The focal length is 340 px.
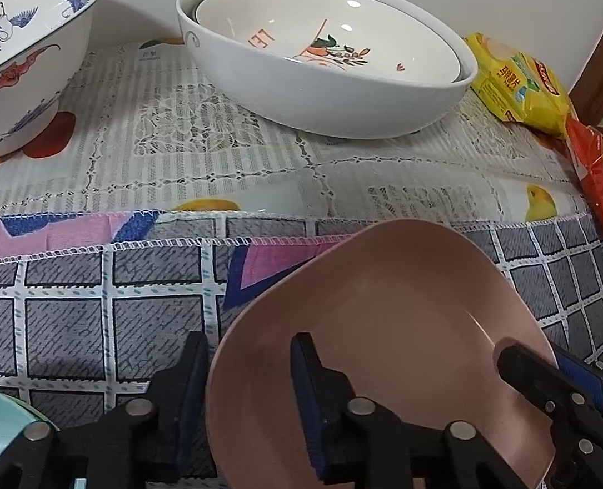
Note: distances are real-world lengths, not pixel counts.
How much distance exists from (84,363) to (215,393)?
0.192 feet

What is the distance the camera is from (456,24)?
310 mm

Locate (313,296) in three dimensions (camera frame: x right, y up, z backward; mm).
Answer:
(5, -20, -130)

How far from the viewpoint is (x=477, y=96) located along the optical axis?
29.8 cm

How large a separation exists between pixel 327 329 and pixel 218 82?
13.7 centimetres

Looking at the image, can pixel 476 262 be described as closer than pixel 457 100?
Yes

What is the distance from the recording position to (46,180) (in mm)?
155

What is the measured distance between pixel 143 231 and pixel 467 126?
26.0 cm

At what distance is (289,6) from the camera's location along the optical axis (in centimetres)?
23.6

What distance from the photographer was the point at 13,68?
0.330 feet

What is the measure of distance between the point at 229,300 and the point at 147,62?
0.22 m

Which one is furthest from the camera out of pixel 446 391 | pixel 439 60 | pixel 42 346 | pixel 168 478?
pixel 439 60

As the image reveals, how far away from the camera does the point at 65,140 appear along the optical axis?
0.570 ft

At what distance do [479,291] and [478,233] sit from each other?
0.175 feet

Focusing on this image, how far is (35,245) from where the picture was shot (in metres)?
0.12

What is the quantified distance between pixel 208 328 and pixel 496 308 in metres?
0.13

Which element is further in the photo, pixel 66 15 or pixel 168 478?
pixel 66 15

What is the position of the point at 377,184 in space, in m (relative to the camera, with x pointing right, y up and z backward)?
(0.043, 0.033, -0.184)

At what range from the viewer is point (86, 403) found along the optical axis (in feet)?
0.34

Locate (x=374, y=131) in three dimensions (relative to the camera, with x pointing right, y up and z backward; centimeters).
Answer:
(4.1, 6.1, -17.7)

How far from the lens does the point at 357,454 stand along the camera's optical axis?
0.07m

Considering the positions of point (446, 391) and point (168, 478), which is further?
point (446, 391)

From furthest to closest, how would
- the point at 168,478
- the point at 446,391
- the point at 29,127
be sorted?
the point at 29,127
the point at 446,391
the point at 168,478
